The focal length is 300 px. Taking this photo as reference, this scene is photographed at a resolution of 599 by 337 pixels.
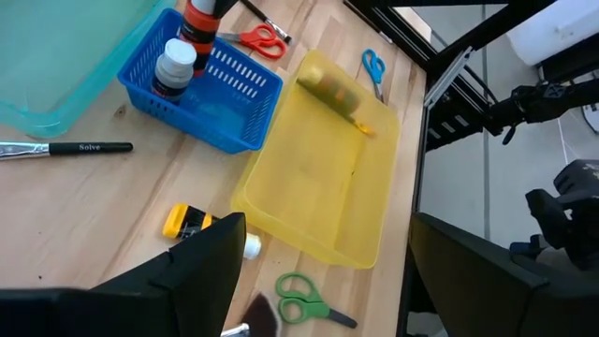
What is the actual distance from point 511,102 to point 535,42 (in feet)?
13.447

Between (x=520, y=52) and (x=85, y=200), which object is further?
(x=520, y=52)

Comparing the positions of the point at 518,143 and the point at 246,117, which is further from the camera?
the point at 518,143

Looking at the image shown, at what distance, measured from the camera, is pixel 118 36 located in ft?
1.136

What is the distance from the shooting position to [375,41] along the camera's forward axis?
0.646 meters

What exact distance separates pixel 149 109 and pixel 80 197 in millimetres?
109

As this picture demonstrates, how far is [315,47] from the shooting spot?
0.532m

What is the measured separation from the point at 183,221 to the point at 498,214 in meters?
2.802

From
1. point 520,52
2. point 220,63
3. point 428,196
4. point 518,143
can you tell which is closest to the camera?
point 220,63

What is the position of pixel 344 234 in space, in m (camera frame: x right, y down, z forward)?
(0.060, 0.089, 0.428)

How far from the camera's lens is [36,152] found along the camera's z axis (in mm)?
268

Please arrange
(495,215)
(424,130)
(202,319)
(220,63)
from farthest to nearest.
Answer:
(495,215) → (424,130) → (220,63) → (202,319)

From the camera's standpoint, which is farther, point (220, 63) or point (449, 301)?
point (220, 63)

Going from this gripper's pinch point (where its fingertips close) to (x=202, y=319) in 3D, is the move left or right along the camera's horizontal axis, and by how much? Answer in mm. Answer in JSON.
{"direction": "left", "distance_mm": 34}

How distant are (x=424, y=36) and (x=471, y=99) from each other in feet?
0.658

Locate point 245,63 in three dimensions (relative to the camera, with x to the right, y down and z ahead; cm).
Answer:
(-6.9, -13.3, 37.1)

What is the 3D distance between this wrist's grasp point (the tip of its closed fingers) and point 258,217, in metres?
0.224

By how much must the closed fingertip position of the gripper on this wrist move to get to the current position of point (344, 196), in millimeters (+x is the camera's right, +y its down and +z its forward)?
(55, 18, 351)

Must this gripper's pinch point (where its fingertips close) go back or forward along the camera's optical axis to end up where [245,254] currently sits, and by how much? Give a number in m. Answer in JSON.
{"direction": "forward", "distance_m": 0.216}

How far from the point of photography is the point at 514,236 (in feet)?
8.238

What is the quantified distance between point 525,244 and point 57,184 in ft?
5.649

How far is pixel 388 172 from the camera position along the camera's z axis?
43.7 cm

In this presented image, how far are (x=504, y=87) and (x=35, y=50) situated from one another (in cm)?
421.6

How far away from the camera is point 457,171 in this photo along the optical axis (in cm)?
233.5

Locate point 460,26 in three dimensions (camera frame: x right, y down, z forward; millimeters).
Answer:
(1775, -1620, 3355)

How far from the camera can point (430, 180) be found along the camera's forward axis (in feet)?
6.888

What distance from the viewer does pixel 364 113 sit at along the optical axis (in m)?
0.496
